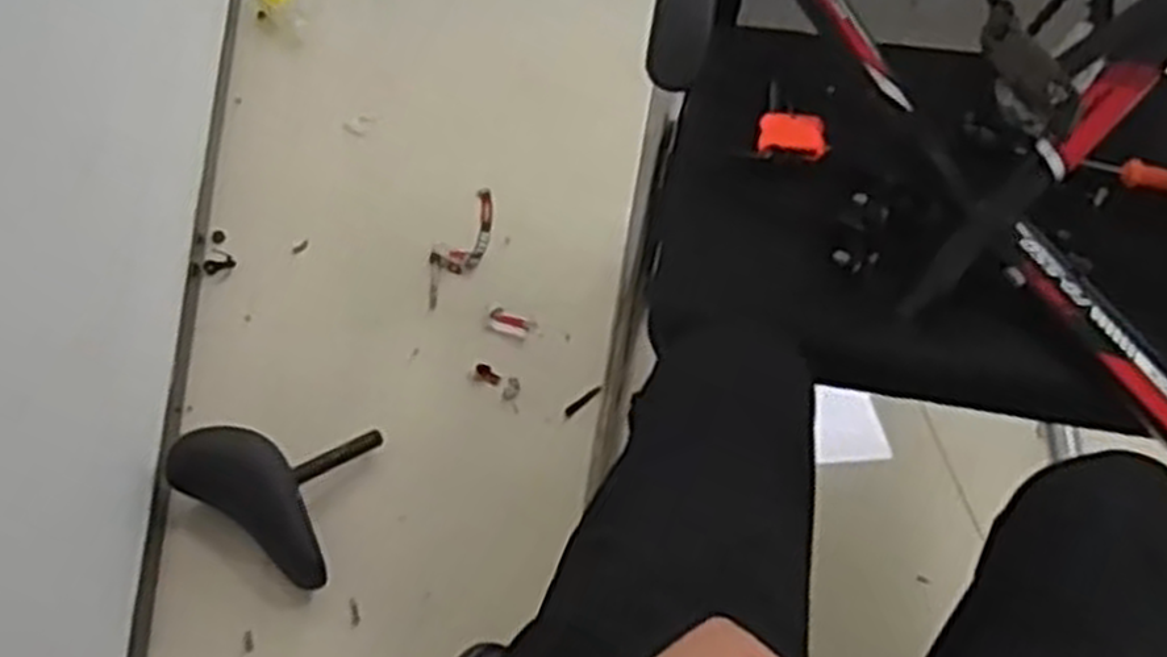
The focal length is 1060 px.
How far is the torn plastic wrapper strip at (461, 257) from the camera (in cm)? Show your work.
Edges: (485, 188), (428, 310)
Physical span ~ 19.4 cm
Span in the image = sqrt((485 - 428)**2 + (310 - 188)**2) = 135 px
Depth = focal length * physical span / span in the image = 1060 * 19.4 / 135 = 152.3 cm
